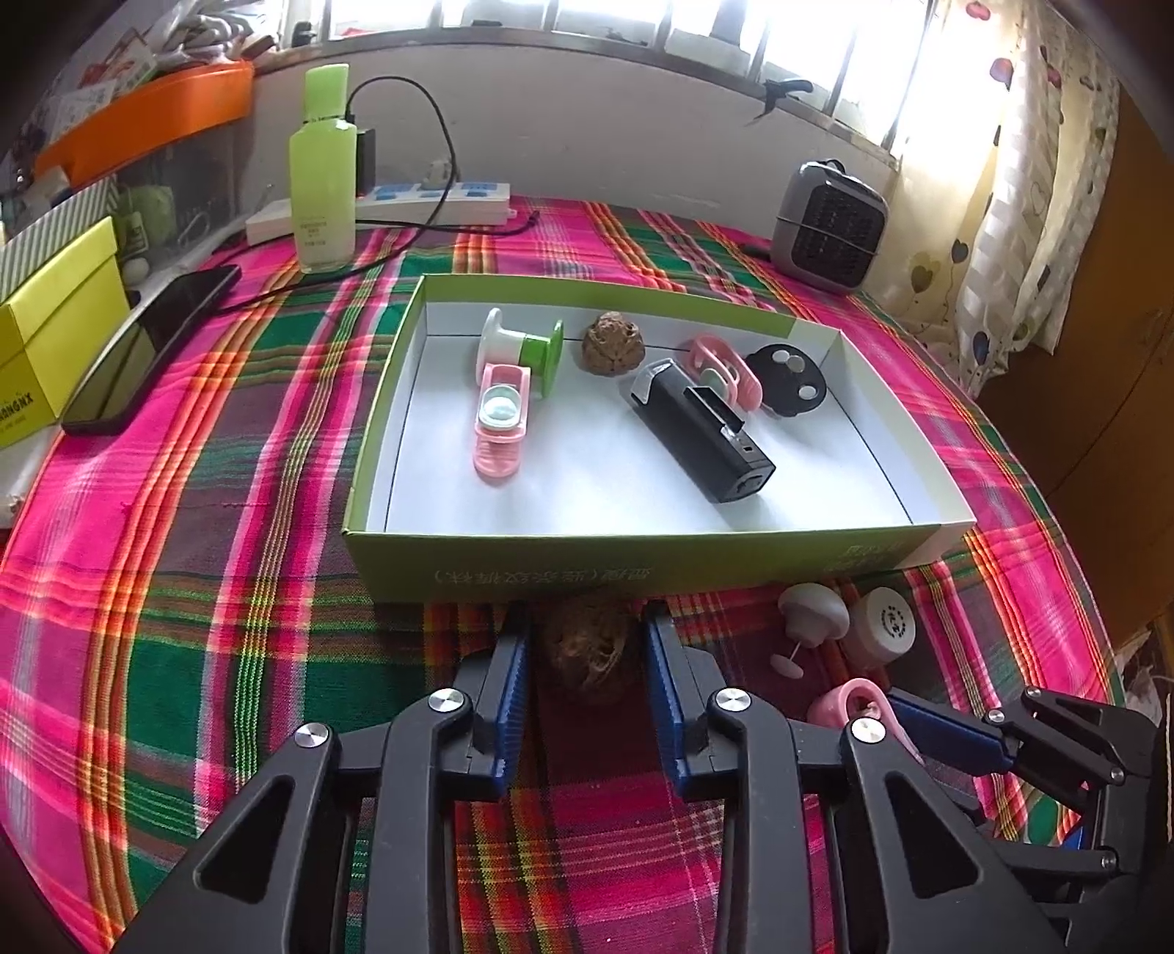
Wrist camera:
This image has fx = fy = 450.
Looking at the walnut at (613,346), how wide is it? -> 2.7 cm wide.
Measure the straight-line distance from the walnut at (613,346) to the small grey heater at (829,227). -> The distance is about 34.2 cm.
